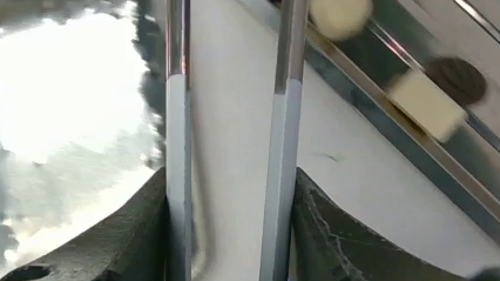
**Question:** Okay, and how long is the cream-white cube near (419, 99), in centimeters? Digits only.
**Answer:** 4.1

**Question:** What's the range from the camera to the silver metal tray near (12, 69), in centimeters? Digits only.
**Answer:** 28.8

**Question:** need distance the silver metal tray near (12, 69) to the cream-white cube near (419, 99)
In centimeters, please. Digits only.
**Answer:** 22.6

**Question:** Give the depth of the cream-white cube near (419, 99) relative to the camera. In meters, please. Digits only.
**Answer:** 0.266

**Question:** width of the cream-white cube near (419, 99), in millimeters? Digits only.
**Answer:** 22

